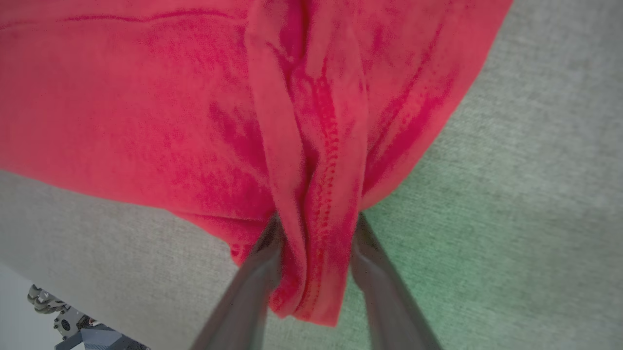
What distance is there between the spot at pixel (97, 174) and the spot at pixel (563, 261) in cm?
Around 18.7 centimetres
Camera distance of the spot at pixel (298, 204) in cm?
Around 8.2 centimetres
Give the depth of the spot at pixel (563, 261) relative to the camera. (in cm)
Around 8.4 centimetres
